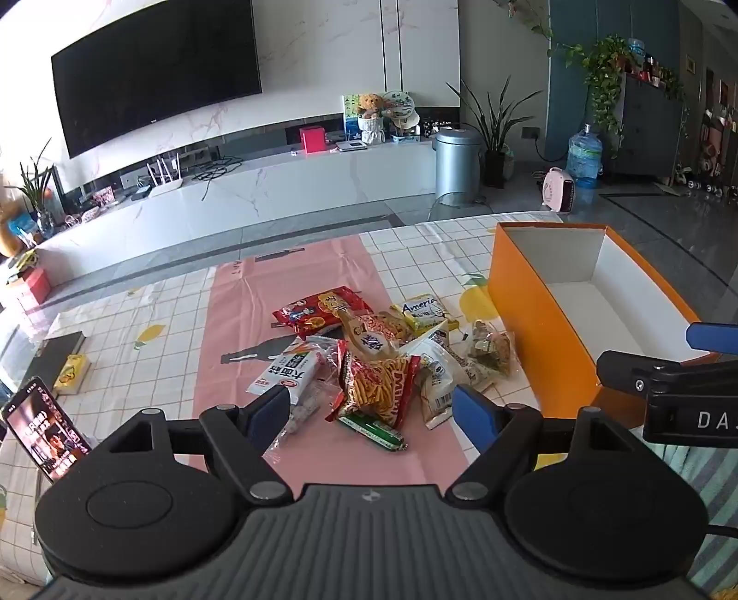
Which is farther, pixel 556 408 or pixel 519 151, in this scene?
pixel 519 151

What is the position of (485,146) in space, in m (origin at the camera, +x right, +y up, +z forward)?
(0.743, 1.042, 1.956)

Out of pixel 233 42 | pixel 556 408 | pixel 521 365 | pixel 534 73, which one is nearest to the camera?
pixel 556 408

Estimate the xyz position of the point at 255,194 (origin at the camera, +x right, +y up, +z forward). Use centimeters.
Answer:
(-60.2, 60.0, 166.9)

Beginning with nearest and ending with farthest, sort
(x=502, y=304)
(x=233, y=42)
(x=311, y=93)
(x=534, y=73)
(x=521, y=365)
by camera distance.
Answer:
(x=521, y=365)
(x=502, y=304)
(x=233, y=42)
(x=311, y=93)
(x=534, y=73)

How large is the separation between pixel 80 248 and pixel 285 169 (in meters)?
1.322

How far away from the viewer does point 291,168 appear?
165.0 cm

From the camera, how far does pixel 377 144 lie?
178.7cm

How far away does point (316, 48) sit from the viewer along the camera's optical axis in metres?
1.471

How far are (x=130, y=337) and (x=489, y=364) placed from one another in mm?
569

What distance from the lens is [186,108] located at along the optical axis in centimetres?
139.3

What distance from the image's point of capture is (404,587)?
0.121 ft

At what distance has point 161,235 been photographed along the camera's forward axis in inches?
63.27

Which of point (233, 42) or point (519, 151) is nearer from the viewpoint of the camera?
point (233, 42)

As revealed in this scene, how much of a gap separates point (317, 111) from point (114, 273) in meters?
1.461

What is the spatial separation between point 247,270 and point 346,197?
132.8 centimetres

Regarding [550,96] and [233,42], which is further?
[550,96]

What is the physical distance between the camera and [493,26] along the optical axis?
1559 mm

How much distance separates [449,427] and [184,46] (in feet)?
6.431

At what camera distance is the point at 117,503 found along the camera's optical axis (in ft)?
0.146

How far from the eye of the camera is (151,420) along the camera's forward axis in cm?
7.9

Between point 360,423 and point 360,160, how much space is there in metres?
1.665

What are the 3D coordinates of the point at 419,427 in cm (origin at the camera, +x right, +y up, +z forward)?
(5.3, -12.8, 35.5)
